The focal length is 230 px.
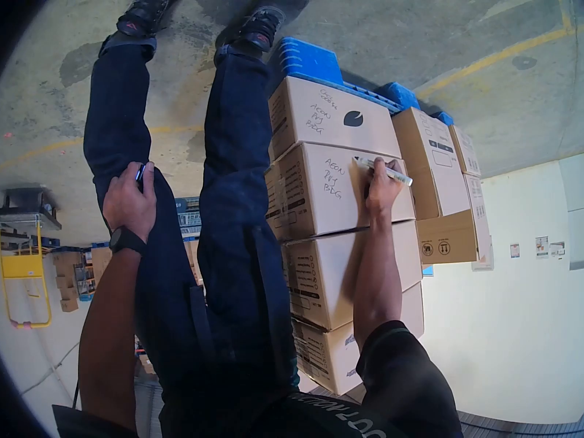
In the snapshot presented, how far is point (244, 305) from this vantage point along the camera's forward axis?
38.0cm

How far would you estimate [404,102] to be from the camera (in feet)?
2.213

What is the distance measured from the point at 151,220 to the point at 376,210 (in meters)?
0.417

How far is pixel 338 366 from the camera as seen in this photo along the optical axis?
0.388 meters

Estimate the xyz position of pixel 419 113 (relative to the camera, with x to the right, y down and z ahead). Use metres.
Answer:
(0.426, -0.363, 0.617)

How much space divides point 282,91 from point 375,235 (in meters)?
0.384

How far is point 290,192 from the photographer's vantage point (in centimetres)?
47.6

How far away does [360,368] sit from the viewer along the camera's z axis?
0.273m

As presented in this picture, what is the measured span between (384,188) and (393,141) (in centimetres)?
27.2

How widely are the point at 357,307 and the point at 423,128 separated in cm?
61.0

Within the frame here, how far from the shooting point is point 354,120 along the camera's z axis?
0.514m

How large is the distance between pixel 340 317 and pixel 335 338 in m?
0.047

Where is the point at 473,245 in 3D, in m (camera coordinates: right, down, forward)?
(0.781, 0.120, 0.737)

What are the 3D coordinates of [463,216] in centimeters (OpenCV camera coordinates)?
(71.0, -0.8, 74.2)

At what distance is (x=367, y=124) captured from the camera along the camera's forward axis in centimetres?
53.8

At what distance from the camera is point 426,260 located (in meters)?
0.934

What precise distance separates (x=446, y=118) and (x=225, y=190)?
1184 millimetres

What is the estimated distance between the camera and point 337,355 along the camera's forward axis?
1.285 feet
